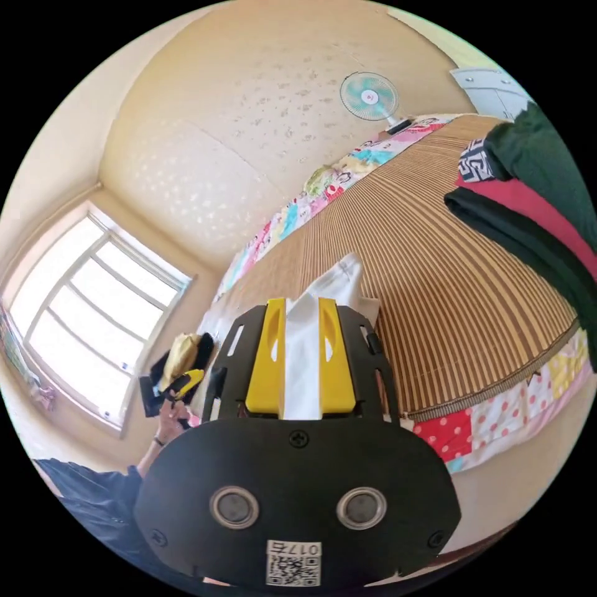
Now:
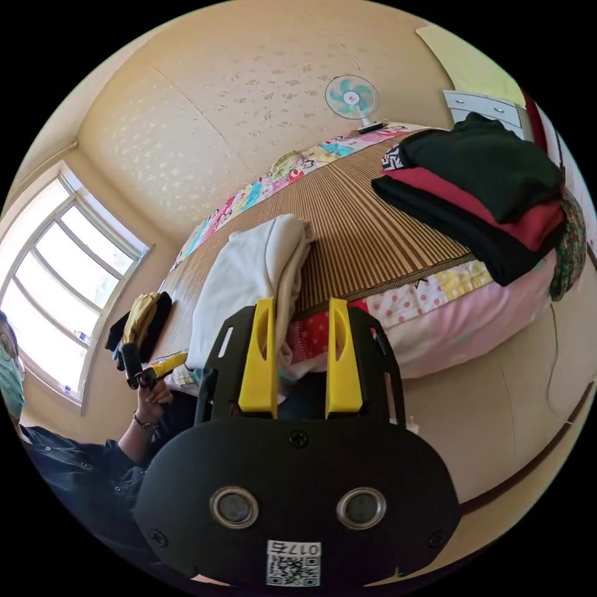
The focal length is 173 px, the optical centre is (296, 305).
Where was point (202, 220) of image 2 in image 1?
[241, 248]
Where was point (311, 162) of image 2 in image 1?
[347, 175]
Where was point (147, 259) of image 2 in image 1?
[190, 289]
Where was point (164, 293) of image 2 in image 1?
[205, 334]
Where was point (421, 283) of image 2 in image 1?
[534, 378]
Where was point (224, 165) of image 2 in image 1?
[255, 191]
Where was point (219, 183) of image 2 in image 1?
[253, 210]
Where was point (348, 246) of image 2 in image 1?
[438, 308]
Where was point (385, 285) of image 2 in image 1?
[495, 385]
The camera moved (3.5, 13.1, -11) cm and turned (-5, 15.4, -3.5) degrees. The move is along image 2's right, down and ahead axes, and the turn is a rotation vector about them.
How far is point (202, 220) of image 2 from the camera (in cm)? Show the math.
Same point in image 1: (241, 248)
Lens distortion: too large to triangulate
Estimated depth ≈ 197.0 cm
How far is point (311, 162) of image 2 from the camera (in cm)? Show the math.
Same point in image 1: (347, 175)
Lens distortion: too large to triangulate
Estimated depth ≈ 101.1 cm
